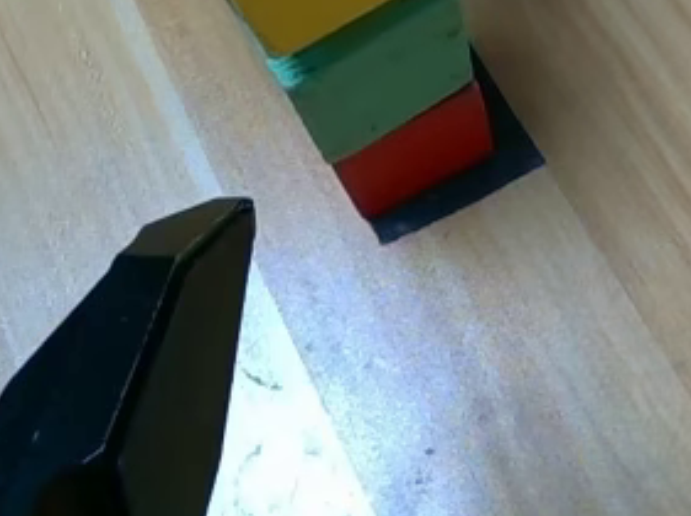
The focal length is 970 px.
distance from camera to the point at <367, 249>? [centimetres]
Close to 26.0cm.
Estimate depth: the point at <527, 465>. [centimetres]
It's about 23.0cm away.
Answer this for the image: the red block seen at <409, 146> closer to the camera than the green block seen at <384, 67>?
nope
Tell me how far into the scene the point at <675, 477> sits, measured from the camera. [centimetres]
Its depth is about 22.0cm.
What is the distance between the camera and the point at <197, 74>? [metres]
The depth is 0.288m.
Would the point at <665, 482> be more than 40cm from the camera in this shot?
nope
